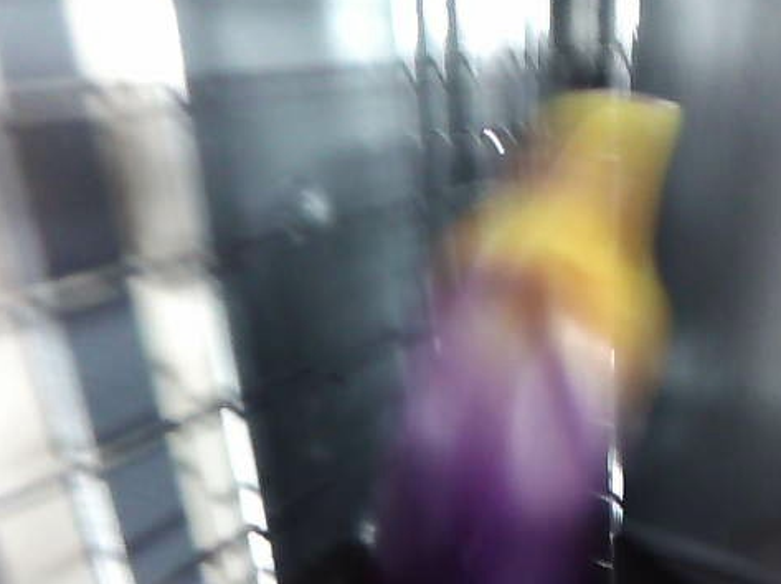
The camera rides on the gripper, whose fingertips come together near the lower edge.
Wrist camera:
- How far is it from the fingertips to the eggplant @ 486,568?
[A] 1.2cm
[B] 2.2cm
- B
